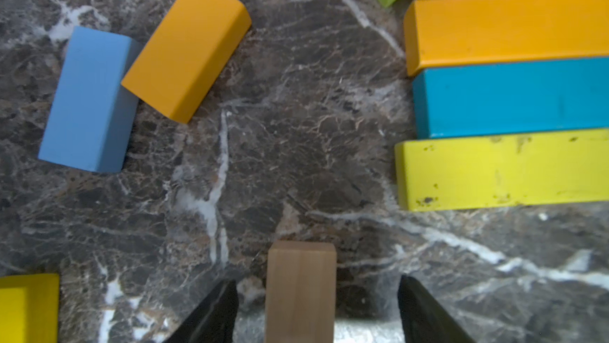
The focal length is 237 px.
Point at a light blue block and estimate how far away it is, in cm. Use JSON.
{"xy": [88, 102], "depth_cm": 10.8}
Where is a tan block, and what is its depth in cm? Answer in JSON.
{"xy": [300, 307], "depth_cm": 9.8}
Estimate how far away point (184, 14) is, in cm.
10.9
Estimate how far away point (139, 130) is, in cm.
12.1
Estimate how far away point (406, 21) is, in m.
0.117
